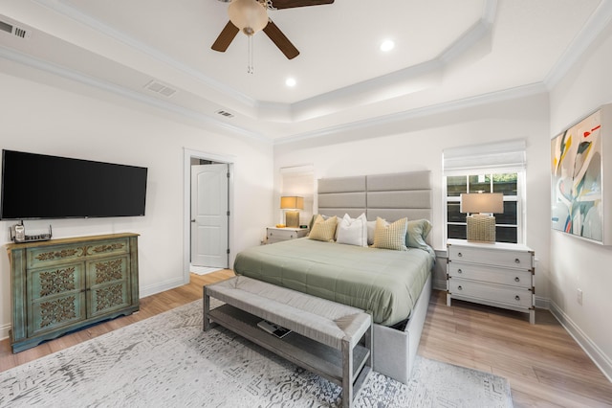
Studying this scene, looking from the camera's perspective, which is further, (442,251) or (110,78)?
(442,251)

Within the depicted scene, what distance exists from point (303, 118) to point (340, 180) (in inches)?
48.7

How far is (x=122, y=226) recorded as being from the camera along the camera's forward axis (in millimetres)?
3010

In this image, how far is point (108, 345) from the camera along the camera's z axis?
2.14m

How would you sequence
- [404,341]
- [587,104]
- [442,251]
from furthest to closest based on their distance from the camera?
[442,251] > [587,104] > [404,341]

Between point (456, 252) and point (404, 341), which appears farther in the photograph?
point (456, 252)

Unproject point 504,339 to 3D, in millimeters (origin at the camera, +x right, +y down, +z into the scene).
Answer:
(1819, 1240, 2201)

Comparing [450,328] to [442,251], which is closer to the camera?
[450,328]

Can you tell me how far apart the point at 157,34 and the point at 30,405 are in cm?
308

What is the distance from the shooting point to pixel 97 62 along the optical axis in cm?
243

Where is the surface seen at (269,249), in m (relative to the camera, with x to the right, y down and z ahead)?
(-0.45, 0.55, 2.93)

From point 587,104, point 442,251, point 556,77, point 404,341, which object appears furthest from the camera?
point 442,251

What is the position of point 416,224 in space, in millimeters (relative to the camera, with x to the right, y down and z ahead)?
(1496, 278, 3252)

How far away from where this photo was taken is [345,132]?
431 cm

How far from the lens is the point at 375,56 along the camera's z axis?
2.69m

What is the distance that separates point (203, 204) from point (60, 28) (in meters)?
3.09

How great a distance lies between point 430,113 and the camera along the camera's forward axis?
3.50 m

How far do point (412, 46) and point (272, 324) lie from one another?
3068 millimetres

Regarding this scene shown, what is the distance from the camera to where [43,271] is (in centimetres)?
219

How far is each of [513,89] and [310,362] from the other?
3.76 metres

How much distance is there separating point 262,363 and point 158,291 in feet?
7.37

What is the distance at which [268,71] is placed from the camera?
3.00 metres

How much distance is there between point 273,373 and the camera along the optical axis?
1.79 meters
